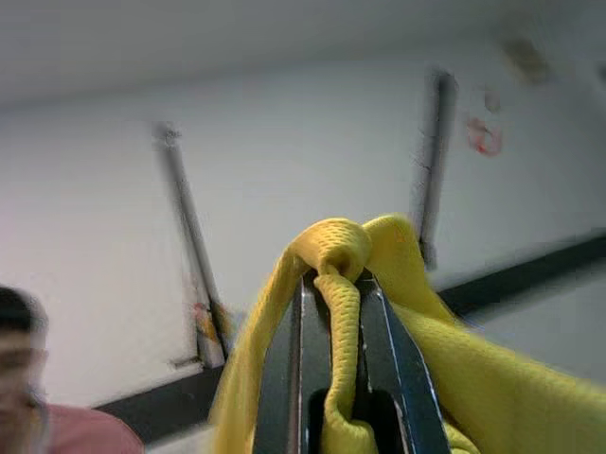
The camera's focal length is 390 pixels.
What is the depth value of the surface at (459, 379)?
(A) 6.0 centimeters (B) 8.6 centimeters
B
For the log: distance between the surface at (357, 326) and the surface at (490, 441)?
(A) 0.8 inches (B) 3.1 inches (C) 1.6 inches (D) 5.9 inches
C
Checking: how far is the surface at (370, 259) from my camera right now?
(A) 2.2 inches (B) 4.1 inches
B
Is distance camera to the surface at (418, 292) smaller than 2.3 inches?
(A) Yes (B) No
B
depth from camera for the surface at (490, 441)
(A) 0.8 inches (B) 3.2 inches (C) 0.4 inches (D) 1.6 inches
B
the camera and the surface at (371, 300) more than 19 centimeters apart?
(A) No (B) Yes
A
